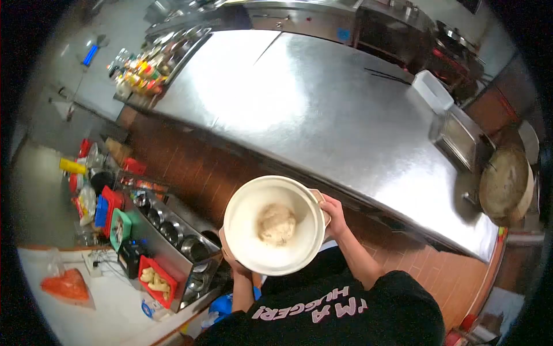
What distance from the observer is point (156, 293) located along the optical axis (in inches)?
23.70

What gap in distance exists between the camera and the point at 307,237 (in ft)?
1.527

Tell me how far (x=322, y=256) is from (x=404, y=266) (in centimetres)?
114.8

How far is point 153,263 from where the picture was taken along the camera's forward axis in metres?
0.658

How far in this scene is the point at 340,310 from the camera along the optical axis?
0.225m

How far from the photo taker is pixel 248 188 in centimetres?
47.6

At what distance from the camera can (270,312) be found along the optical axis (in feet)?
0.949

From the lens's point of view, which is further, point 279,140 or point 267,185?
point 279,140

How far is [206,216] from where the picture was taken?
56.23 inches

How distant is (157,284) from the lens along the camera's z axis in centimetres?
62.7

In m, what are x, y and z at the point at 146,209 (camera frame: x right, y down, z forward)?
(-1.027, 0.208, 1.071)

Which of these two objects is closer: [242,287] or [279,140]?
[242,287]

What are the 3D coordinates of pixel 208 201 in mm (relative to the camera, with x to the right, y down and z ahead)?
(-624, 168, 1463)

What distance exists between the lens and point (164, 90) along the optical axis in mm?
882

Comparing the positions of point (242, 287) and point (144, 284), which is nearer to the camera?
point (242, 287)

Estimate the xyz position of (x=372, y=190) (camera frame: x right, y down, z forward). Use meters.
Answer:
(0.347, 0.029, 0.602)

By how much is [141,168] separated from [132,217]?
39.70 inches

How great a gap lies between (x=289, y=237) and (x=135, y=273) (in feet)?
2.922

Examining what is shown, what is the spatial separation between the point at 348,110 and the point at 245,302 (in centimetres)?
77.9

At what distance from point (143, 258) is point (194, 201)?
2.737ft

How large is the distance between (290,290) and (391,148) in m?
0.684
